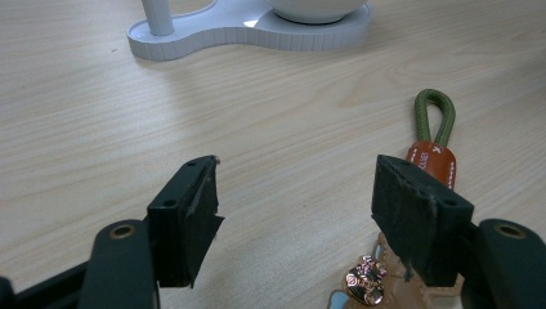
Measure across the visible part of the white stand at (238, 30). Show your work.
Real size: about 21.8 cm
Edge pixels: (129, 30), (366, 30)
Size in the image = 366 - 129 = 237 px
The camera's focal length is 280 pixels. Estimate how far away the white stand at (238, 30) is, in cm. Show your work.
Distance from the camera = focal length * real size / size in the image = 280 * 21.8 / 237 = 25.8 cm
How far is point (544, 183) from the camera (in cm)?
15.7
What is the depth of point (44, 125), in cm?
17.0
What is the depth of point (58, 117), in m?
0.176
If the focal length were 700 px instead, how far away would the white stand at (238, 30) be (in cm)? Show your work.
Distance from the camera = focal length * real size / size in the image = 700 * 21.8 / 237 = 64.4 cm
